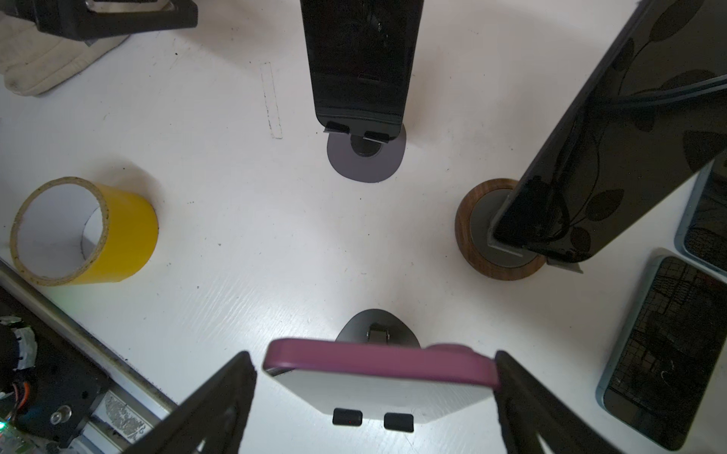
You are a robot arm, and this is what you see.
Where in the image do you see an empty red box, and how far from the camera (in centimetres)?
I don't see an empty red box.
I'm checking: the point at column 451, row 258 further than 40 cm from the camera? Answer yes or no.
no
Can you see a purple case? Answer yes or no.
yes
